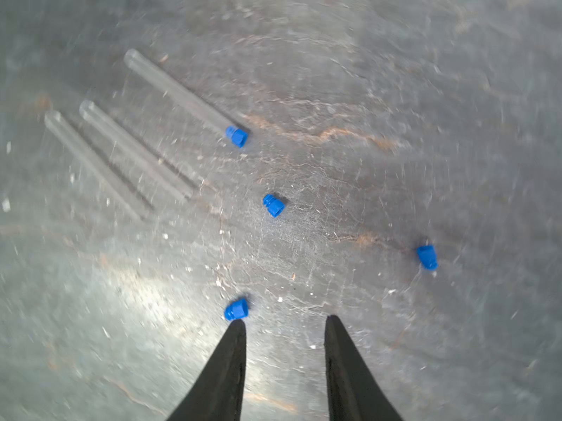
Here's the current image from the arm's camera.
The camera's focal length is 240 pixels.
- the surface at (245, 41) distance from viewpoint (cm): 26.6
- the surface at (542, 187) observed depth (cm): 26.1
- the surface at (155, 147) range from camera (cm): 25.1
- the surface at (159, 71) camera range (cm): 26.0
